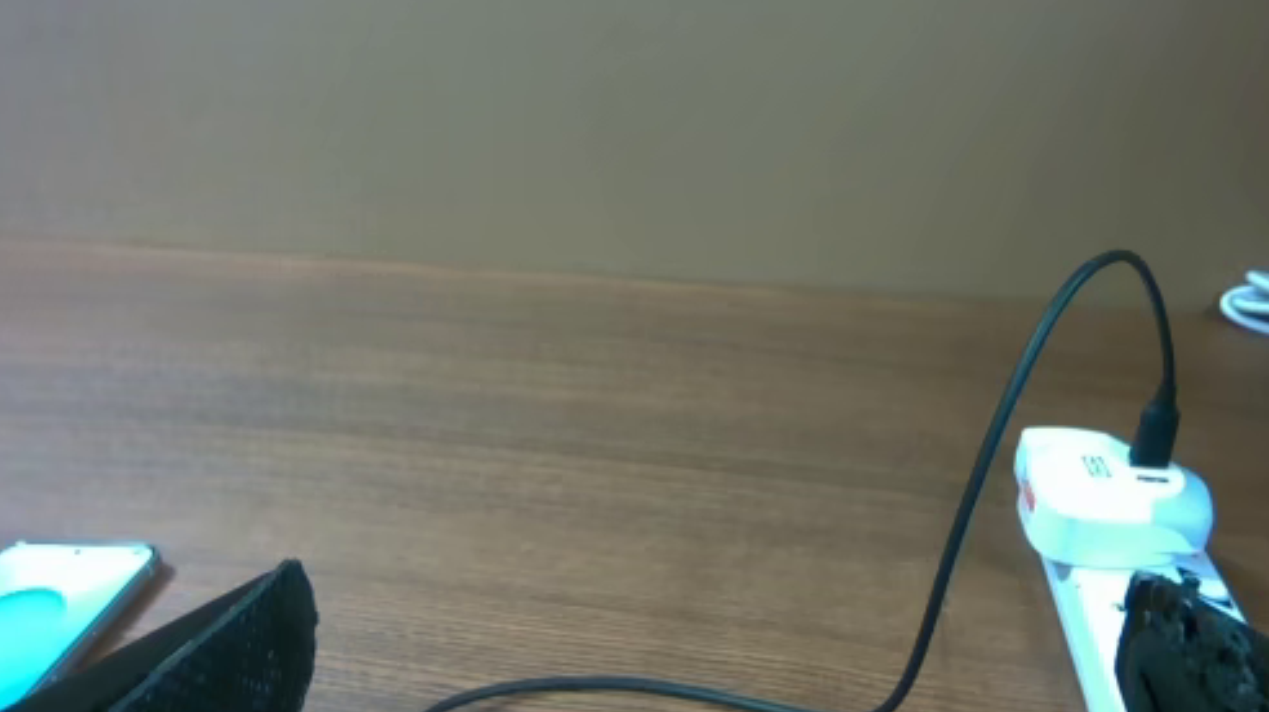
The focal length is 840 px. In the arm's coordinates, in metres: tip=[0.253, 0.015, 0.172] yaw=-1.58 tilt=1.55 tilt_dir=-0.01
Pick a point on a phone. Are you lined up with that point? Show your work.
Phone: pixel (19, 620)
Spot straight below the gripper: below the image
Offset right in the image ≈ -0.264 m
Offset up in the image ≈ 0.163 m
Image right, in the arm's axes = (cos(yaw), sin(yaw)) = (cos(-1.58), sin(-1.58)) = (-0.009, -1.000)
Image up, in the arm's axes = (-sin(yaw), cos(yaw)) = (1.000, -0.009)
Move = offset right × image right + offset up × image up = -0.264 × (-0.009, -1.000) + 0.163 × (1.000, -0.009) = (0.165, 0.263) m
Goal = tip + move = (0.253, 0.015) + (0.165, 0.263) = (0.418, 0.278) m
Distance to move = √(0.165² + 0.263²) = 0.310 m
Lined up (within 0.02 m)? 0.310 ≥ 0.02, so no
